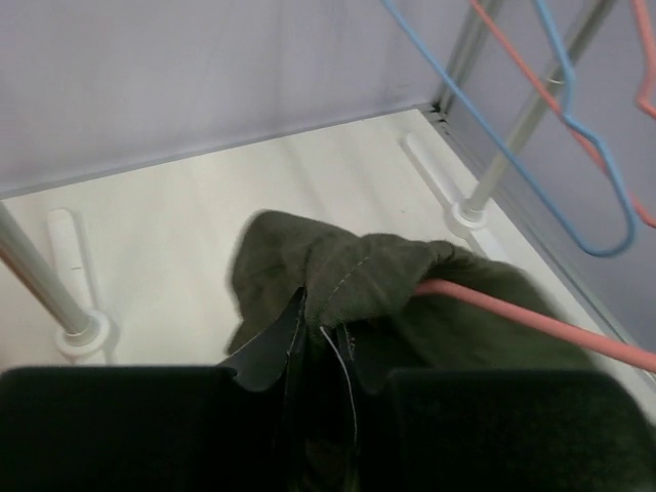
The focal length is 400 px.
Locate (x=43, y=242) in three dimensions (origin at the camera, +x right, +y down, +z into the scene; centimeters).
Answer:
(-37.2, -0.9, 51.4)

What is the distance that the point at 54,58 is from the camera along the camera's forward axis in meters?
0.458

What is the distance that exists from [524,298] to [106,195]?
1.940 feet

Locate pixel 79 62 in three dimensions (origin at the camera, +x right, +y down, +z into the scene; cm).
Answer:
(-29.9, -22.4, 47.2)

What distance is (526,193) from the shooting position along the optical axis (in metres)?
0.684

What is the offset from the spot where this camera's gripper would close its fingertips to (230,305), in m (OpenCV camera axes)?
(-0.121, 0.051, 0.347)

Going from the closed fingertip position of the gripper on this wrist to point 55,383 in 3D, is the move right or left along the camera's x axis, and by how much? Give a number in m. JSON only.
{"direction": "left", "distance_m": 0.022}

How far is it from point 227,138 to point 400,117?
0.319m

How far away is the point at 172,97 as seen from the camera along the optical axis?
0.561 meters

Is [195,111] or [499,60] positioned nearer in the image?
[195,111]

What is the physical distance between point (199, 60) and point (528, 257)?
54.4 cm

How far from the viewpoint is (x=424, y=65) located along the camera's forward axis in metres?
0.719

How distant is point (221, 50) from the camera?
0.535 metres

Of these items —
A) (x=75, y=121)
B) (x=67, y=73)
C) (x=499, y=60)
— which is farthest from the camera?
(x=499, y=60)

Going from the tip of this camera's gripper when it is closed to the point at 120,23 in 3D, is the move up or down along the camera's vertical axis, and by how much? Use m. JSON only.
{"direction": "up", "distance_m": 0.282}

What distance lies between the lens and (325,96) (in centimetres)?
68.0

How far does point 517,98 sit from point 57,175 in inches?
28.69

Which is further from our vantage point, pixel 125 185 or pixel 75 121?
pixel 125 185

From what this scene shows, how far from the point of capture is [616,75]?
1.687 feet

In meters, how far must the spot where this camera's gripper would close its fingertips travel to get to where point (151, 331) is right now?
0.386

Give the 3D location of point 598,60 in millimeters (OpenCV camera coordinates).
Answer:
(360, -253, 530)

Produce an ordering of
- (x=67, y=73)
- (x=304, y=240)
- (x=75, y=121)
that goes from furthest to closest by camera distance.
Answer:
(x=75, y=121), (x=67, y=73), (x=304, y=240)

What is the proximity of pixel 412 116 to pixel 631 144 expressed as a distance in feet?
1.155

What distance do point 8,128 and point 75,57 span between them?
0.433 feet

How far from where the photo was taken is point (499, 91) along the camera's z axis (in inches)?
27.10

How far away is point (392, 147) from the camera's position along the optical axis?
27.40 inches

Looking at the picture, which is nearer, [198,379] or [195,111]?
[198,379]
